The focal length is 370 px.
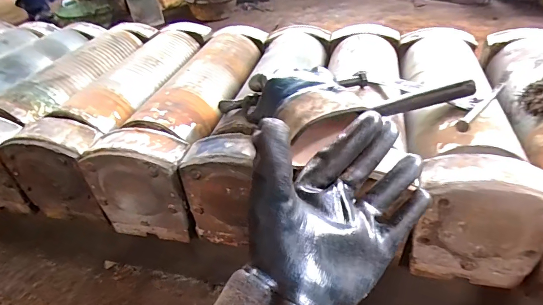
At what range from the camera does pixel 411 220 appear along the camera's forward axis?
1.107ft

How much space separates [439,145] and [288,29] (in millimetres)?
535

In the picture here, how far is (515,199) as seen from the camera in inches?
16.99

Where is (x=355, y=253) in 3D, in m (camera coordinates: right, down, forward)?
(0.068, 0.083, 0.303)

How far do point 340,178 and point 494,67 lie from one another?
2.111 ft

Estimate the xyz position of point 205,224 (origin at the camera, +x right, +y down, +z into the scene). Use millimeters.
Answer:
(-109, 118, 608)

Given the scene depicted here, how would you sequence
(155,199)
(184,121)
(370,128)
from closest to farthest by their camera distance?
1. (370,128)
2. (155,199)
3. (184,121)

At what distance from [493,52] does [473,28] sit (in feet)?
5.550

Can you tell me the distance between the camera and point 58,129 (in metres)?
0.612

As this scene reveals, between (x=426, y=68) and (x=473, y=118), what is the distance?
0.267 m

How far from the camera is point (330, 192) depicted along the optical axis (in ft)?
1.051

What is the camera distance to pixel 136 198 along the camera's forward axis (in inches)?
22.59

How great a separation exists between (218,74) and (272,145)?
53.3 centimetres

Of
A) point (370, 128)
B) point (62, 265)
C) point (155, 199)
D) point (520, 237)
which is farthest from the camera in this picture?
point (62, 265)

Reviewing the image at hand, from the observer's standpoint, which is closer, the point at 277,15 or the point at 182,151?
the point at 182,151

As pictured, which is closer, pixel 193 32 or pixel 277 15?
pixel 193 32

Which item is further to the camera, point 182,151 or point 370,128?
point 182,151

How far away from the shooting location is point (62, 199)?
63.3cm

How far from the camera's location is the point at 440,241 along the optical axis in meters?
0.498

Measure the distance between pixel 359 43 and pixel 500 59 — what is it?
29.2 centimetres

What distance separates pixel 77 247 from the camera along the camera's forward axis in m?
0.934

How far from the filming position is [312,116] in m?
0.444

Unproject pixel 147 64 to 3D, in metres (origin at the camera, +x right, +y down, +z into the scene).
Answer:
(-0.275, -0.196, 0.828)
